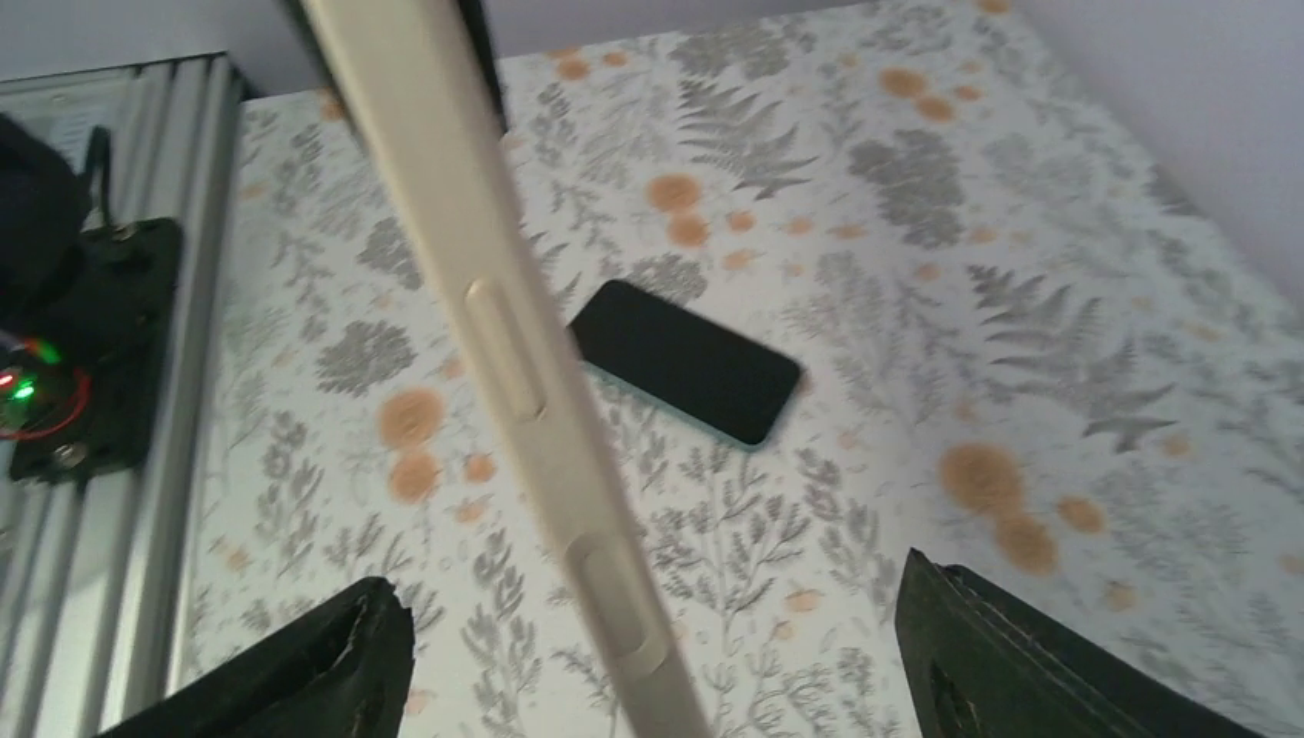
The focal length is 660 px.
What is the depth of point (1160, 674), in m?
0.325
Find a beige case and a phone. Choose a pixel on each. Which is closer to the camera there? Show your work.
Beige case: at (395, 46), depth ≈ 7.9 cm
Phone: at (654, 346), depth ≈ 42.0 cm
Comparison: 7.9 < 42.0
Closer: beige case
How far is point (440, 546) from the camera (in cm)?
36.4
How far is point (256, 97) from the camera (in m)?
0.628
